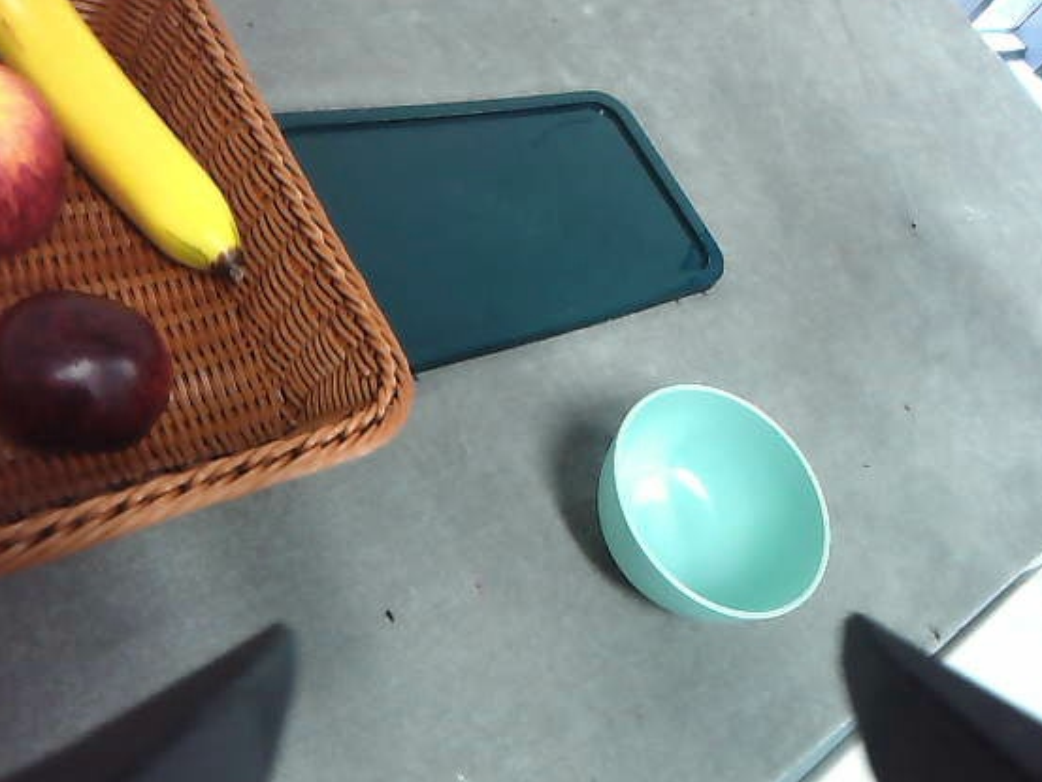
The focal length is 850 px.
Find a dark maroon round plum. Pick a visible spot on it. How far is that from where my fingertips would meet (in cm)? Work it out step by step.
Where the fingertips would meet: pixel (578, 642), depth: about 12.3 cm
Dark maroon round plum: pixel (78, 370), depth: about 28.8 cm
Forward = object depth - fingertip depth = 28.8 - 12.3 = 16.5 cm
Right of the fingertips: about -16.6 cm
Down from the fingertips: about -5.2 cm
Distance = sqrt(forward^2 + right^2 + down^2) = sqrt(16.5^2 + (-16.6)^2 + (-5.2)^2) = 24.0 cm
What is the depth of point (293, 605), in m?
0.349
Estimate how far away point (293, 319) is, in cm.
37.2
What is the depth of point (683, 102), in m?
0.643
